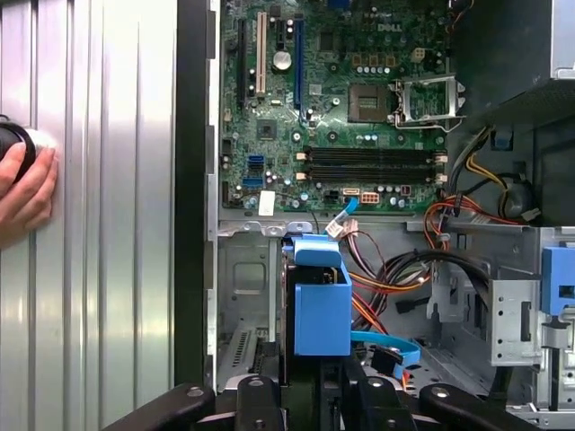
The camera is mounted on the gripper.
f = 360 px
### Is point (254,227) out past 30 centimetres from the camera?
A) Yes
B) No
B)

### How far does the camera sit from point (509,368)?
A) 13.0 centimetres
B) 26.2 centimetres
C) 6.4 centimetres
B)

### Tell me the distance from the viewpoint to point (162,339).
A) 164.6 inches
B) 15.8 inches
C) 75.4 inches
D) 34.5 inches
B)

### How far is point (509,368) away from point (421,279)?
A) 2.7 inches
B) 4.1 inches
B)

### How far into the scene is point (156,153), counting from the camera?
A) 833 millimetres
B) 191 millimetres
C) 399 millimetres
C)

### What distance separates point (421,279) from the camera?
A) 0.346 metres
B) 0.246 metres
A)

